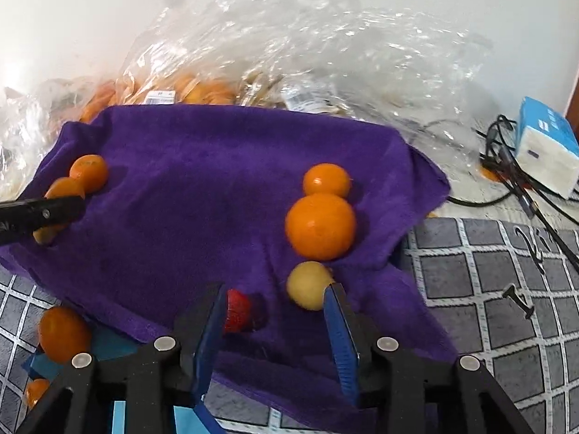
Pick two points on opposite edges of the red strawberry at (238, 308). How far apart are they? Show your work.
Physical span ≈ 2.2 cm
Opposite edges: (236, 332), (240, 291)
Apparent span = √((240 - 236)² + (332 - 291)²) = 41 px
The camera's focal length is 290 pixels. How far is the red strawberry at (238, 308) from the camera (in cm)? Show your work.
Depth = focal length · physical span / apparent span = 290 · 2.2 / 41 = 15.6 cm
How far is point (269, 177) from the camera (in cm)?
23.0
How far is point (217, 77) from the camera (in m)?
0.308
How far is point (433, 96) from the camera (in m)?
0.263
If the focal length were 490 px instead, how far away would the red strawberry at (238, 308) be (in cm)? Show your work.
Depth = focal length · physical span / apparent span = 490 · 2.2 / 41 = 26.3 cm
